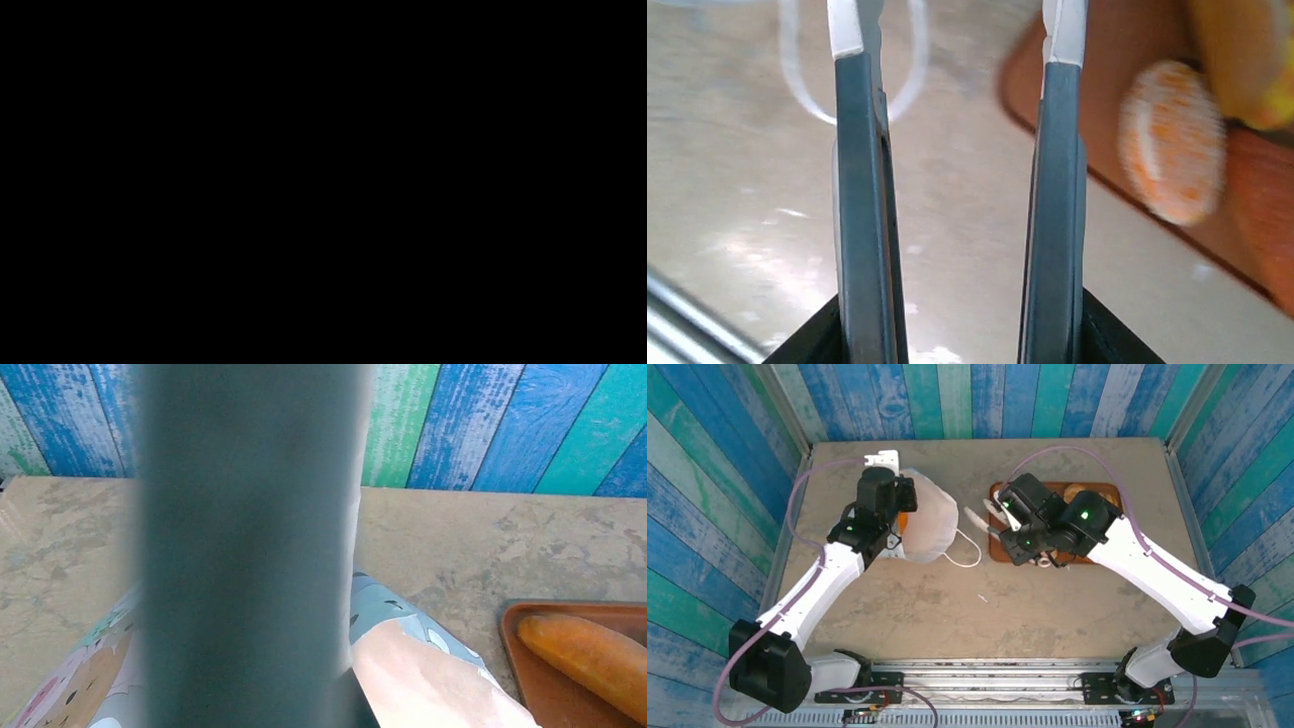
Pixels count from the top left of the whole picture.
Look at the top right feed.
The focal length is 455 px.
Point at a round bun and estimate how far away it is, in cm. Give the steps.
Pixel: (1172, 141)
Edges: (1172, 60), (1172, 222)
Size in pixels = 222 - 60 = 162 px
Real size ≈ 11.2 cm
Distance = focal length * real size / size in pixels = 455 * 11.2 / 162 = 31.5 cm
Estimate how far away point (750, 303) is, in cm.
34.5
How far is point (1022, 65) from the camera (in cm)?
34.6
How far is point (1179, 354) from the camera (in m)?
0.333
